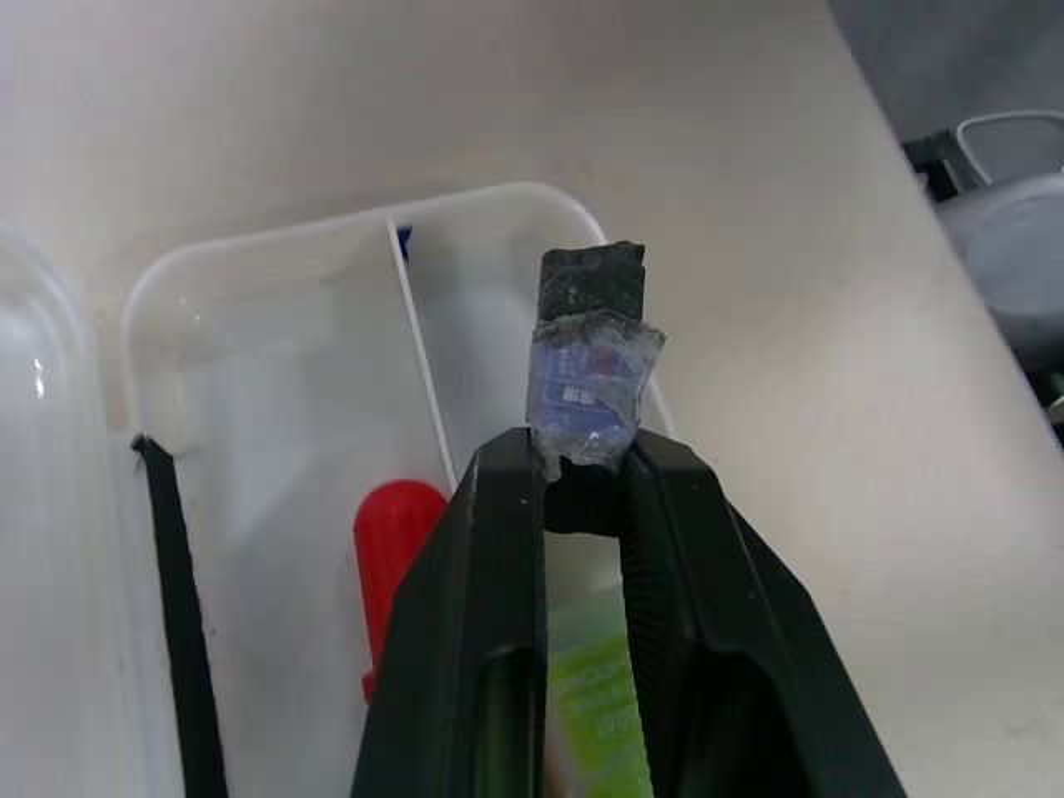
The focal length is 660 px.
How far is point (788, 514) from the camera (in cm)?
11.8
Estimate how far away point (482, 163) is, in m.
0.131
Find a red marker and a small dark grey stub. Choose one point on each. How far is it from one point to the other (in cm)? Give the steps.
Red marker: at (393, 541), depth ≈ 10.5 cm
Small dark grey stub: at (587, 331), depth ≈ 9.2 cm
Gap across the image ≈ 4.4 cm
Depth gap = 10.5 - 9.2 = 1.3 cm
Straight-line distance = √(gap across the image² + depth gap²) = √(4.4² + 1.3²) = 4.6 cm
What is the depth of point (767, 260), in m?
0.131
